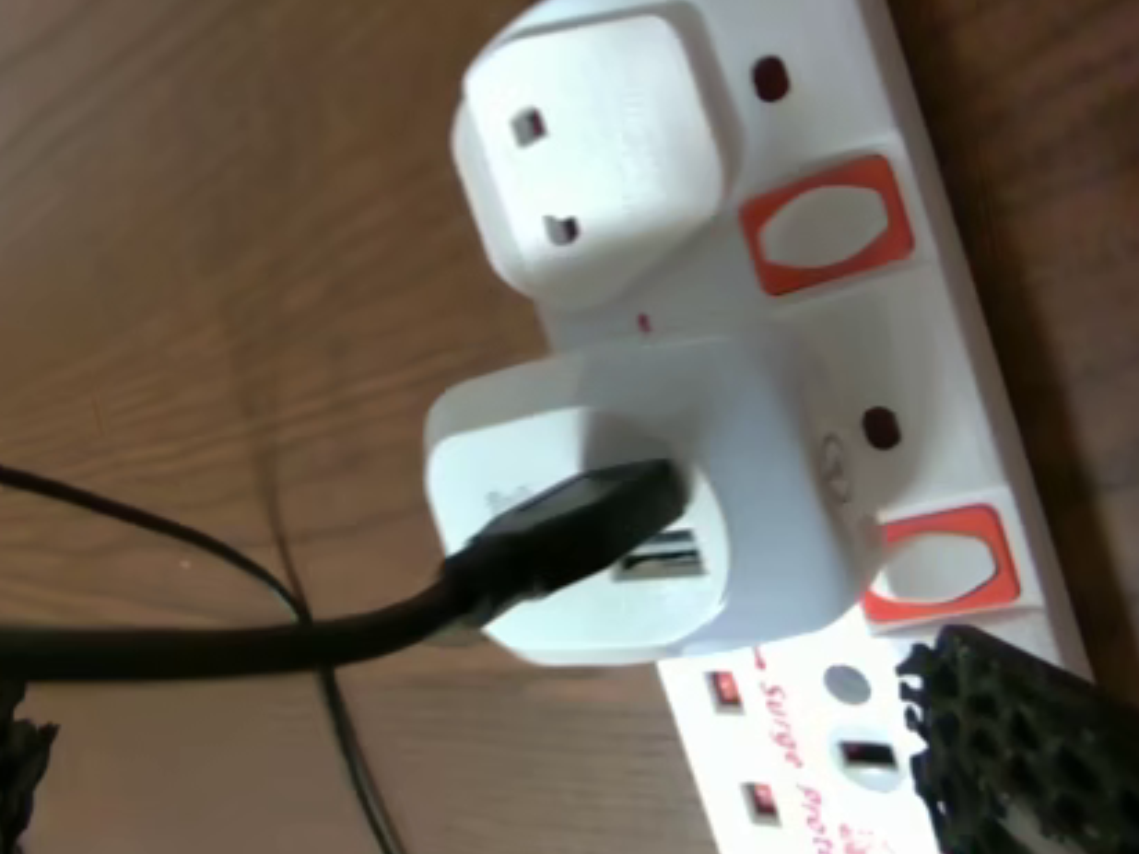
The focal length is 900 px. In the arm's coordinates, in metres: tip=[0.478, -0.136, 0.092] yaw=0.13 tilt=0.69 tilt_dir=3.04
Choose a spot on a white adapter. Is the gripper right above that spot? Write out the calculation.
White adapter: pixel (775, 501)
Where the gripper would land: (629, 581)
Error right in the picture: about 0.017 m
Error up in the picture: about 0.017 m
Picture right, in the arm's axes = (cos(yaw), sin(yaw)) = (cos(0.13), sin(0.13)) = (0.992, 0.130)
Picture up, in the arm's axes = (-sin(yaw), cos(yaw)) = (-0.130, 0.992)
Move = error right * picture right + error up * picture up = 0.017 * (0.992, 0.130) + 0.017 * (-0.130, 0.992) = (0.015, 0.019) m
Goal = tip + move = (0.478, -0.136) + (0.015, 0.019) = (0.493, -0.117) m
Distance to move = sqrt(0.015^2 + 0.019^2) = 0.024 m
Lined up (within 0.02 m)? 0.024 >= 0.02, so no
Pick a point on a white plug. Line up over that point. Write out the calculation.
White plug: pixel (598, 111)
Where the gripper would land: (629, 581)
Error right in the picture: about -0.024 m
Error up in the picture: about 0.065 m
Picture right, in the arm's axes = (cos(yaw), sin(yaw)) = (cos(0.13), sin(0.13)) = (0.992, 0.130)
Picture up, in the arm's axes = (-sin(yaw), cos(yaw)) = (-0.130, 0.992)
Move = error right * picture right + error up * picture up = -0.024 * (0.992, 0.130) + 0.065 * (-0.130, 0.992) = (-0.032, 0.061) m
Goal = tip + move = (0.478, -0.136) + (-0.032, 0.061) = (0.446, -0.075) m
Distance to move = sqrt((-0.032)^2 + 0.061^2) = 0.069 m
Lined up already (within 0.02 m)? 0.069 >= 0.02, so no
